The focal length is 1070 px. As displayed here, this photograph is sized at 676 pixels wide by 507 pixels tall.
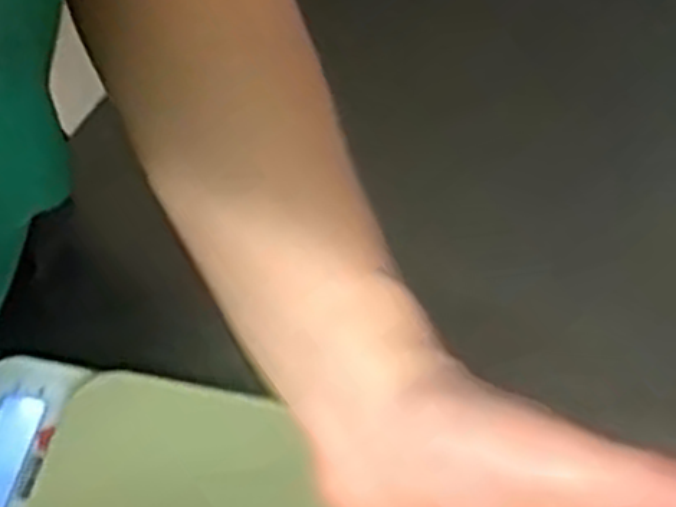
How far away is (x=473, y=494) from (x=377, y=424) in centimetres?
3.5

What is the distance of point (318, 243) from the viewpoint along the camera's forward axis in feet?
1.116

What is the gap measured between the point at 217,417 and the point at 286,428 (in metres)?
0.031

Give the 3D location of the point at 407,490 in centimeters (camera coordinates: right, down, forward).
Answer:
(2.0, 6.6, 30.7)

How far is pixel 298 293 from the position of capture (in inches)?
13.30

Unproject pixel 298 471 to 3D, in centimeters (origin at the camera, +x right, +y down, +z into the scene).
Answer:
(-1.6, 9.0, 45.5)

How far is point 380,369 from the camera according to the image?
1.043ft

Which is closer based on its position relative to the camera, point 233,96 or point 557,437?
point 557,437

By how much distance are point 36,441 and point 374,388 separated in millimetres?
224

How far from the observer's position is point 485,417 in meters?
0.297

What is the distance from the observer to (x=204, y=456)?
46.8cm

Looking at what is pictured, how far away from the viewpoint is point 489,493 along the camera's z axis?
0.293m

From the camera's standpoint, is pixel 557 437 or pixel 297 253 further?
pixel 297 253

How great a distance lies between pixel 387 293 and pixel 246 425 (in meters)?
0.163

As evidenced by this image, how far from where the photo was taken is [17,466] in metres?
0.480

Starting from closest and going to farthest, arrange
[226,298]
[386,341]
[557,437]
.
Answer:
[557,437]
[386,341]
[226,298]

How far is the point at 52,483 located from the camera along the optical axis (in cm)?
47.3

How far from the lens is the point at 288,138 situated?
35.5 cm

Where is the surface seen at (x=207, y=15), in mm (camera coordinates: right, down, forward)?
(-44, -82, 363)

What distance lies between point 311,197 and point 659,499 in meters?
0.144

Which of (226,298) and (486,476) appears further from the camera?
(226,298)

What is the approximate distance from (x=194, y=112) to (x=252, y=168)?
3.1 centimetres

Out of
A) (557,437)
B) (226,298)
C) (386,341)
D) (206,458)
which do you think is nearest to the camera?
(557,437)
